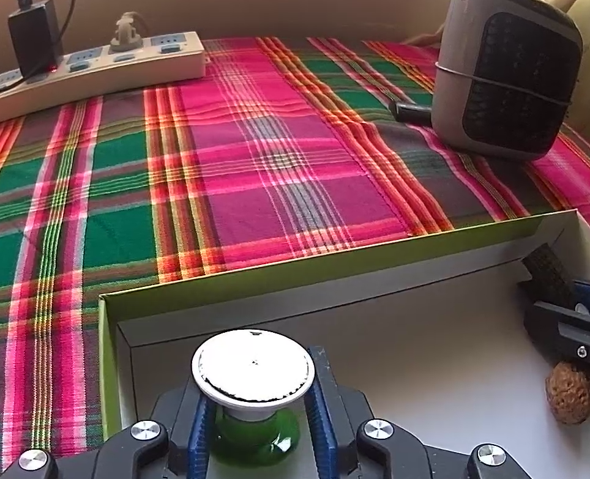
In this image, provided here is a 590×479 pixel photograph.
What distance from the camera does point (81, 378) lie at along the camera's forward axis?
120 mm

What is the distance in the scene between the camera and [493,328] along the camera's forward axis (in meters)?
0.15

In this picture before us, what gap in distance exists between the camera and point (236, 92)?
0.945ft

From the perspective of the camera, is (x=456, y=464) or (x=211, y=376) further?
(x=211, y=376)

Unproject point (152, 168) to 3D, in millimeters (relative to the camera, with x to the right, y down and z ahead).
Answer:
(-83, -43, 208)

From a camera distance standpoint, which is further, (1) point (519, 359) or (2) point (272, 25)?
(2) point (272, 25)

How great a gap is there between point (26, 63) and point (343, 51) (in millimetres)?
332

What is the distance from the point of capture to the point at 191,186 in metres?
0.20

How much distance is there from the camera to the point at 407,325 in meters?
0.15

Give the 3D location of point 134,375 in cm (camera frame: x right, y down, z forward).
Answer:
(-5.8, 5.0, 12.3)

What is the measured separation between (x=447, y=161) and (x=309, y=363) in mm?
203

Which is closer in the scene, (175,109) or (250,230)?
(250,230)

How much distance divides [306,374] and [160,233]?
0.363ft

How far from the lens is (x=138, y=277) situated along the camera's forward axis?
6.08 inches

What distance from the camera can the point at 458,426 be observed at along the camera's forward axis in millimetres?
123

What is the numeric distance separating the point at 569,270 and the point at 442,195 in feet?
0.31

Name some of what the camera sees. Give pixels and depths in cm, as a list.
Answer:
- white-lined box [412,274]: 15.5 cm
- green bottle [256,437]: 10.2 cm
- walnut [571,391]: 11.5 cm

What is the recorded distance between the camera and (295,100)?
0.936ft
